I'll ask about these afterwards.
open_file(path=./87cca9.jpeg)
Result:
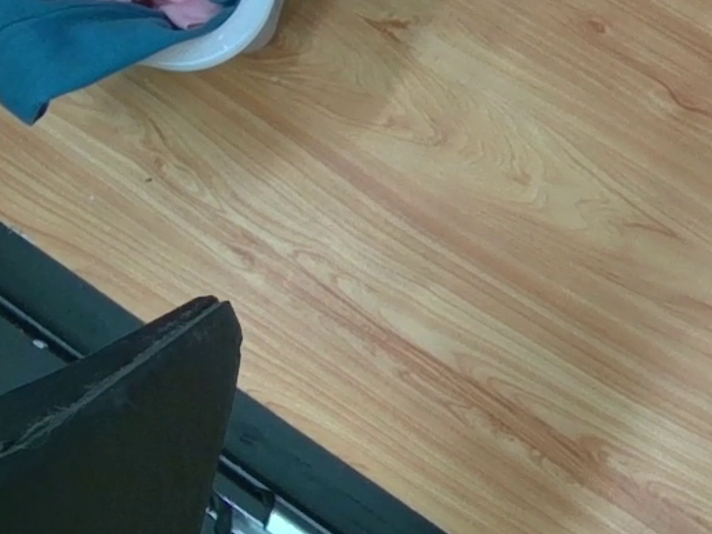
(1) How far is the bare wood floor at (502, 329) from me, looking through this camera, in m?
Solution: 0.451
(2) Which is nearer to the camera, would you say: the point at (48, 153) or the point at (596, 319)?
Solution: point at (596, 319)
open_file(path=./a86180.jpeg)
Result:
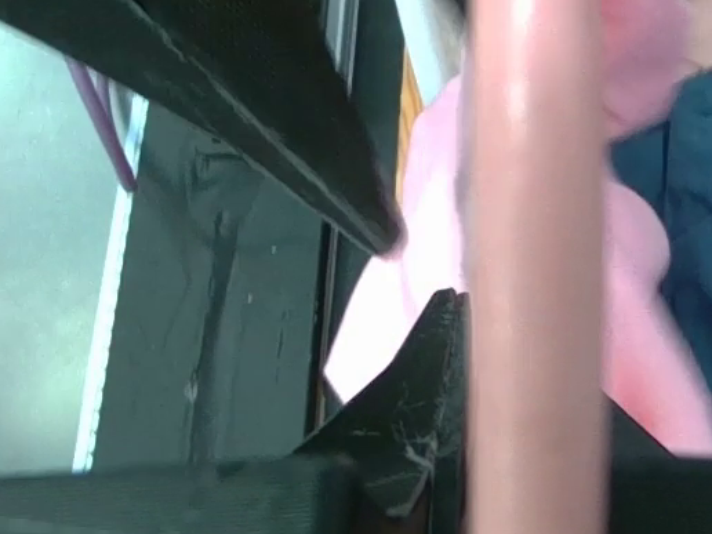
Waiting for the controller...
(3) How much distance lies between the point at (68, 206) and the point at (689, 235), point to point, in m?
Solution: 0.360
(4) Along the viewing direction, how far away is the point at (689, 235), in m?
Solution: 0.366
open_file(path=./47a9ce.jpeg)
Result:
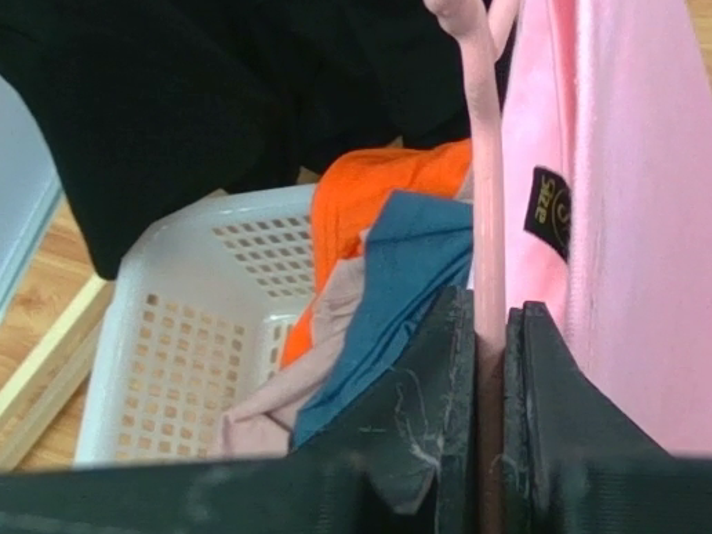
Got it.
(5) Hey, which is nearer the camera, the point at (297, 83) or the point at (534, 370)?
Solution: point at (534, 370)
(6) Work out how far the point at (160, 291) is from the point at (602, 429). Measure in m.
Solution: 0.496
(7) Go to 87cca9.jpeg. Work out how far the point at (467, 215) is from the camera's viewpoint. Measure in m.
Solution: 0.460
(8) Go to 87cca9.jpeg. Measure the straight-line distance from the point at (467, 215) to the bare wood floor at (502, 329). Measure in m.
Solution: 0.061
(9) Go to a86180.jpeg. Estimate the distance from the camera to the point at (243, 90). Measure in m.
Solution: 0.117
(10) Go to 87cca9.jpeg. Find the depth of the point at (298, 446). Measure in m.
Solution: 0.476
